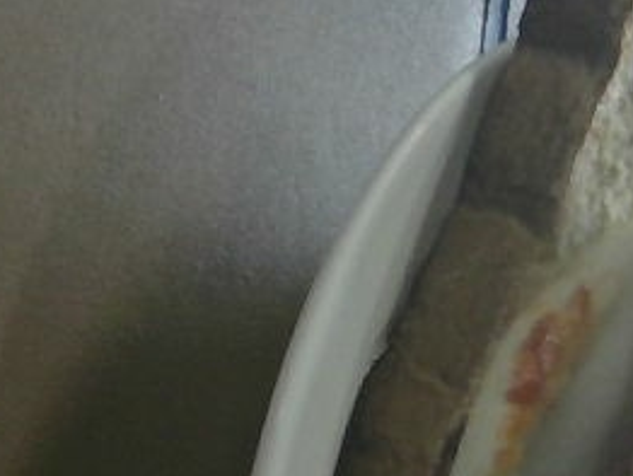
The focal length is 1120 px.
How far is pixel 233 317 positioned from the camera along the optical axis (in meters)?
0.180

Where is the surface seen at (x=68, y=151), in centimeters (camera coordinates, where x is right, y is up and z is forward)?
(-3.5, 1.2, 15.4)

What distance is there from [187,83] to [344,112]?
0.130ft

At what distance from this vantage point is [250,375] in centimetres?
18.3

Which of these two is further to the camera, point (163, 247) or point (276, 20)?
point (276, 20)

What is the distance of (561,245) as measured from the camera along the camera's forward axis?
0.167 metres

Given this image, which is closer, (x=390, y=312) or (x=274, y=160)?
(x=390, y=312)

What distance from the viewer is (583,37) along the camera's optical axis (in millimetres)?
171

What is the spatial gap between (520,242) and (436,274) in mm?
13

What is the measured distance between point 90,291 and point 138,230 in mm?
13

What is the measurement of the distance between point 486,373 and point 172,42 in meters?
0.067

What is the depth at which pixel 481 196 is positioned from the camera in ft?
0.555

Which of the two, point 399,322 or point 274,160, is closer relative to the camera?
point 399,322

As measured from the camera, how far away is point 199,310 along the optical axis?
174 millimetres

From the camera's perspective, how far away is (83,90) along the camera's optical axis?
0.513 feet

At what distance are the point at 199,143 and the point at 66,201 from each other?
28 mm

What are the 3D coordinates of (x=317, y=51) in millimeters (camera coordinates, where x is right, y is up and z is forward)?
(0, 33, 197)

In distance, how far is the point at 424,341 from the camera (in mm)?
164

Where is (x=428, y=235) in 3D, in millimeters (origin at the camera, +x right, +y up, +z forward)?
(16, 0, 167)

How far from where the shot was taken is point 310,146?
195mm
